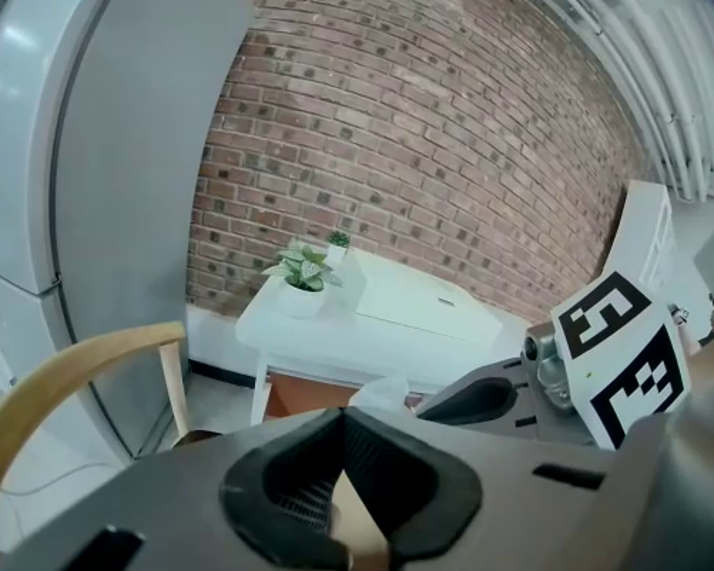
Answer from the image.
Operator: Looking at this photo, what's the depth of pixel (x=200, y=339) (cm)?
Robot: 81
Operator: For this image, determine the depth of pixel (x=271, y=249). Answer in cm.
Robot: 77
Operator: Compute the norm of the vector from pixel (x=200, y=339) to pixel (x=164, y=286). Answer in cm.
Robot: 37
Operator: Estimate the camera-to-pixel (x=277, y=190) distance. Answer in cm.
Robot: 70
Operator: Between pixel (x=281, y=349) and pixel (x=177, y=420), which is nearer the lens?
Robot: pixel (x=281, y=349)
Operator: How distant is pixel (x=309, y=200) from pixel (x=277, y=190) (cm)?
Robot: 12
